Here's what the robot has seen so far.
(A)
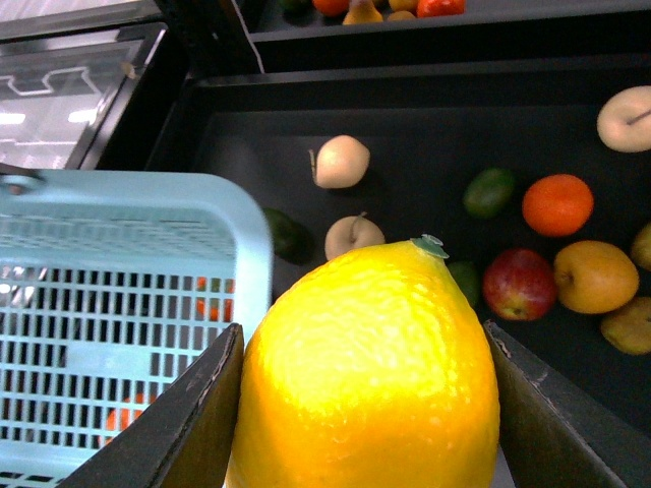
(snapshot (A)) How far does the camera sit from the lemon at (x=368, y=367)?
Approximately 74 mm.
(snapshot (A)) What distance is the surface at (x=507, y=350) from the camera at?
Approximately 83 mm.
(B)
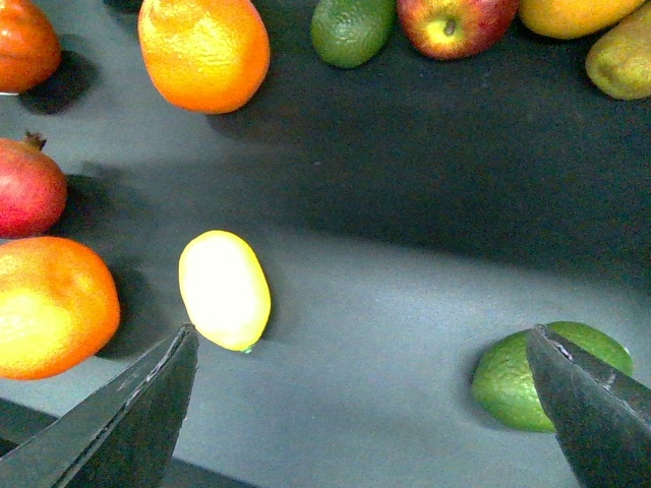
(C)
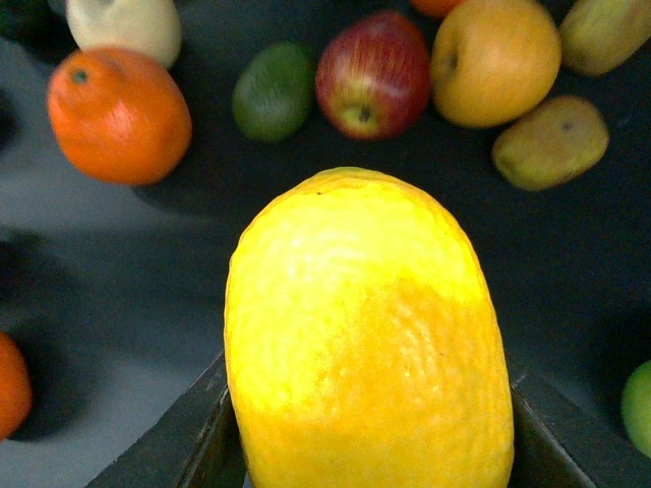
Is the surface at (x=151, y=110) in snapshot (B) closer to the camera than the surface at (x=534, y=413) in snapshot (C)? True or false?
False.
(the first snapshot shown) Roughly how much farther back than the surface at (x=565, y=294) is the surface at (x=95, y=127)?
Approximately 175 mm.
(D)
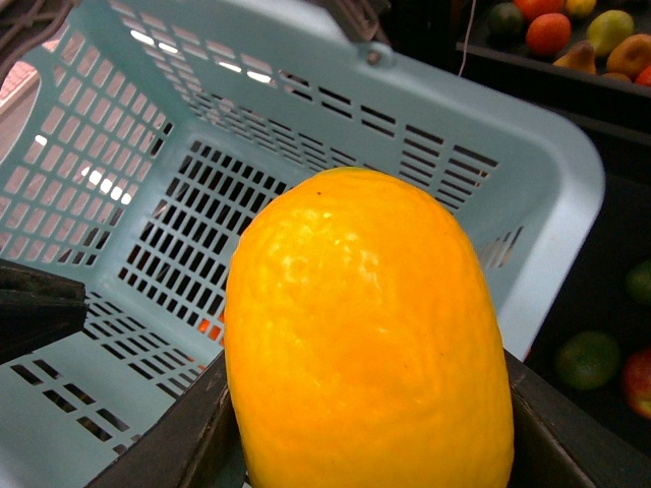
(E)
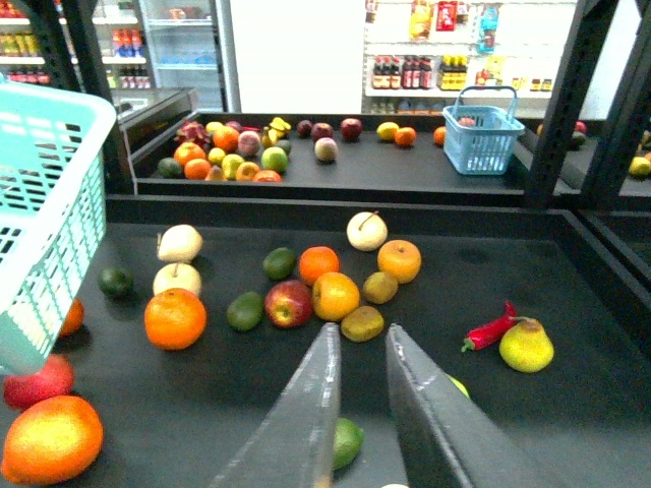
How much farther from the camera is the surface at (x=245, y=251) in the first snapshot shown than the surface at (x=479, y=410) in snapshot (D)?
132 mm.
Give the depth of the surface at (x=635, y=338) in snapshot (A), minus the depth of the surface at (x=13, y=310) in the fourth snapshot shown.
286 mm.
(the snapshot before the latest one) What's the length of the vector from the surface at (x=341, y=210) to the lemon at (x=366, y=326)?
Approximately 19 mm.
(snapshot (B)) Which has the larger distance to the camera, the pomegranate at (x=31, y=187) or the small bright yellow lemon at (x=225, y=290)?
The pomegranate.
